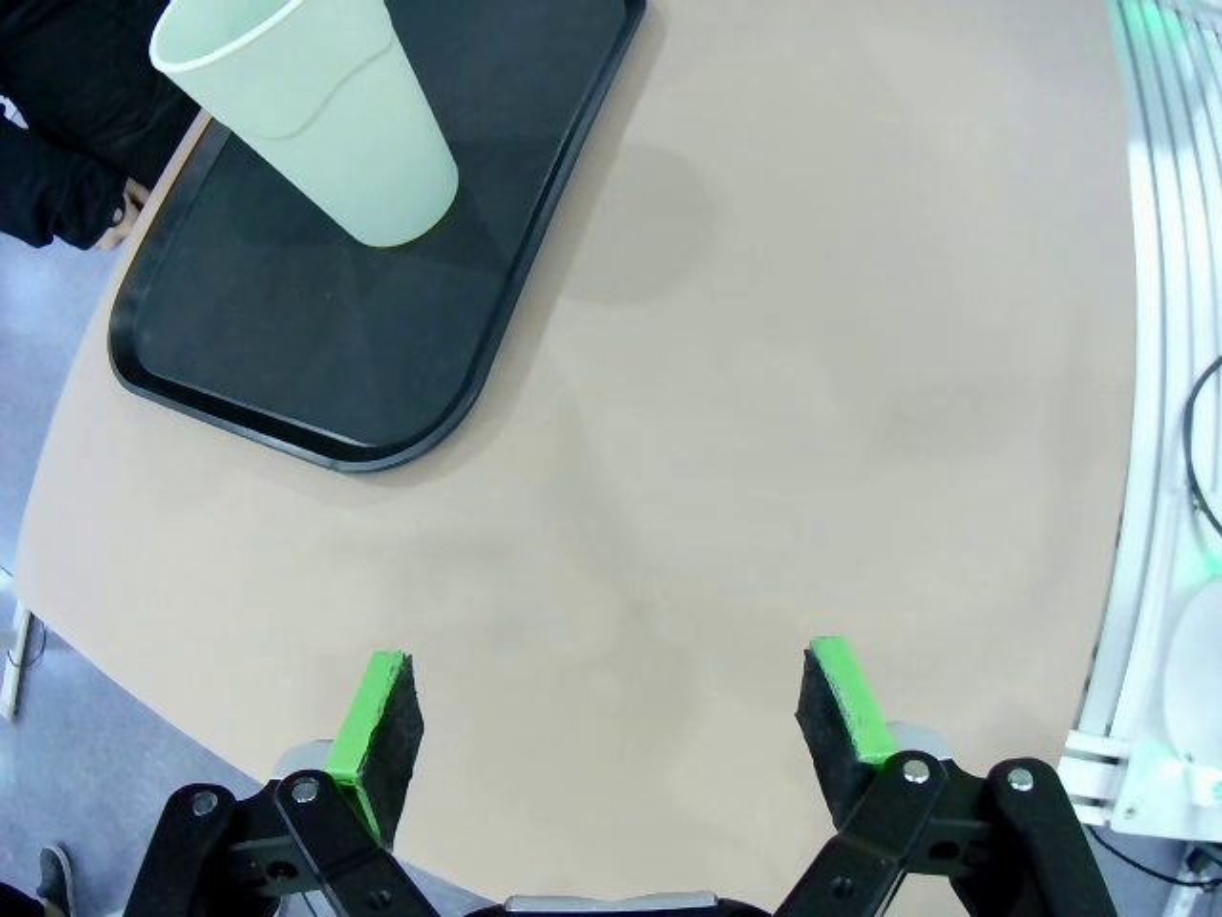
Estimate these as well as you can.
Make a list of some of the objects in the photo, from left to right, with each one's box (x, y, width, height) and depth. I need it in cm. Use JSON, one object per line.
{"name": "black tray", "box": [109, 0, 536, 470], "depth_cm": 33.7}
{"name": "light green cup", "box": [149, 0, 309, 246], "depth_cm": 21.3}

